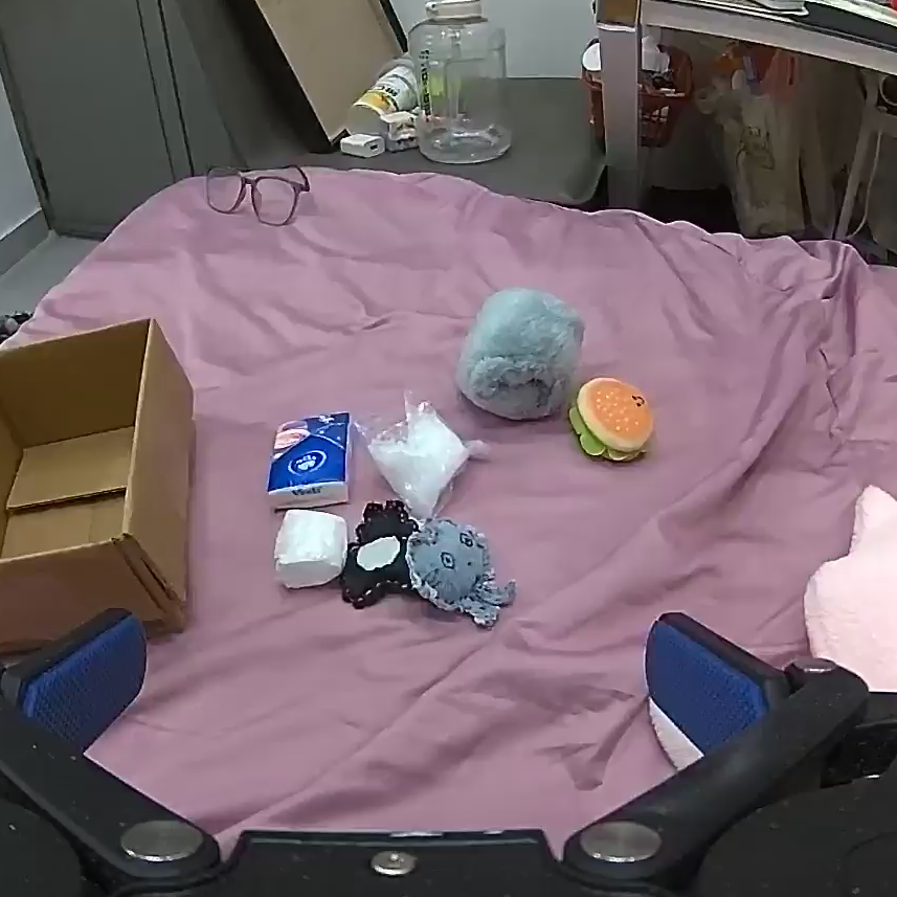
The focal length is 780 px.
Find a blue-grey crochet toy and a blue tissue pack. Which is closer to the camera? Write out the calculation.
Blue-grey crochet toy: at (455, 570), depth ≈ 42.8 cm
Blue tissue pack: at (311, 461), depth ≈ 51.0 cm
Comparison: 42.8 < 51.0
Answer: blue-grey crochet toy
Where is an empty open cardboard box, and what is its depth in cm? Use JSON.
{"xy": [58, 481], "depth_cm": 54.7}
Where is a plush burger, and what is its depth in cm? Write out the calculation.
Location: (612, 419)
Edges: (570, 404), (651, 438)
Apparent size = √((651 - 570)² + (438 - 404)²) = 88 px
Physical size ≈ 5.9 cm
Depth = focal length × physical size / apparent size = 780 × 5.9 / 88 = 52.3 cm
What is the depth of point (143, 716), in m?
0.409
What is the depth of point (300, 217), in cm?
78.2
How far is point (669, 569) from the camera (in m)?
0.430
